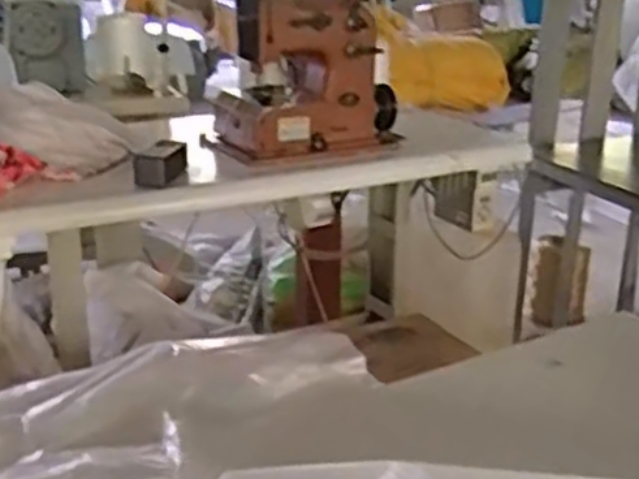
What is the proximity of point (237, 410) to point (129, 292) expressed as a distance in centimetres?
82.4

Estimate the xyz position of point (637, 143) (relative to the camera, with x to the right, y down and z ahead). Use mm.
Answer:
(732, -220, 2058)

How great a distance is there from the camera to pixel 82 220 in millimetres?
1315

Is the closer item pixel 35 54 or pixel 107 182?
pixel 107 182

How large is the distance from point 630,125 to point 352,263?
70.8 cm

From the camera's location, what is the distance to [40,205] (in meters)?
1.28

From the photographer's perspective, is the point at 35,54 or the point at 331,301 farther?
the point at 331,301

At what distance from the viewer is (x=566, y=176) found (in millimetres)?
2004

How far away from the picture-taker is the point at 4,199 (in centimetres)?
125.0

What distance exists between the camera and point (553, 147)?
196.7 centimetres

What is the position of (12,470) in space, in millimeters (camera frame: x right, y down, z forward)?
(-376, 283, 1063)

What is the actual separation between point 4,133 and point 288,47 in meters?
0.48

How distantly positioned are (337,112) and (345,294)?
0.75 metres

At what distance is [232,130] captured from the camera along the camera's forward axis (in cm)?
148.4

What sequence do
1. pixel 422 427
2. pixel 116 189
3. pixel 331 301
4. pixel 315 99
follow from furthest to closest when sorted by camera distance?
pixel 331 301, pixel 315 99, pixel 116 189, pixel 422 427

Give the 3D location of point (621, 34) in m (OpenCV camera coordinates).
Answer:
(0.658, -0.446, 1.955)

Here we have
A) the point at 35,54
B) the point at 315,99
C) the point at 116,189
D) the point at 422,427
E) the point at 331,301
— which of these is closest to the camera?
the point at 422,427

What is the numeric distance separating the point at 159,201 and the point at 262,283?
936mm

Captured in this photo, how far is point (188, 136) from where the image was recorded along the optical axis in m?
1.64

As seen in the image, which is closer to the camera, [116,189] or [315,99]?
[116,189]

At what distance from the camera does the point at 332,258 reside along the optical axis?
6.595 feet

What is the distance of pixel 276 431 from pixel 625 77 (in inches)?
49.45

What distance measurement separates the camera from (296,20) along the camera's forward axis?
1.43 m
